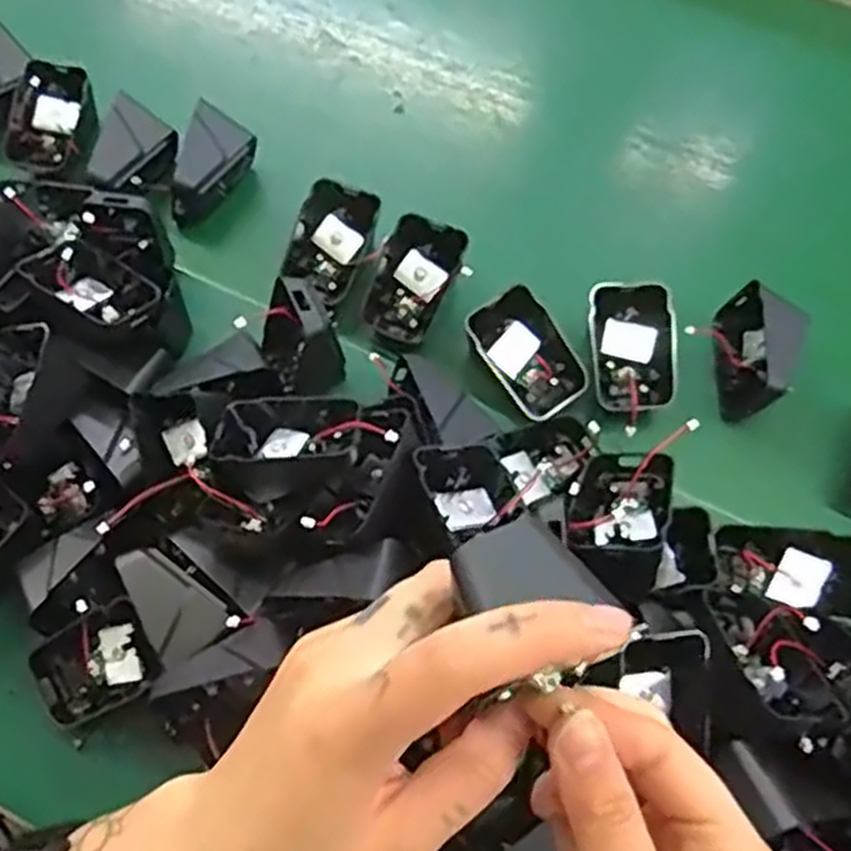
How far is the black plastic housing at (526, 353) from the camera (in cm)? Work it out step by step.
Endpoints: (488, 303), (566, 409)
True size ≈ 7.4 cm
Size in the image = √((566 − 488)² + (409 − 303)²) = 132 px
Focal length ≈ 850 px
Distance from the camera = focal length × true size / size in the image = 850 × 7.4 / 132 = 47.7 cm
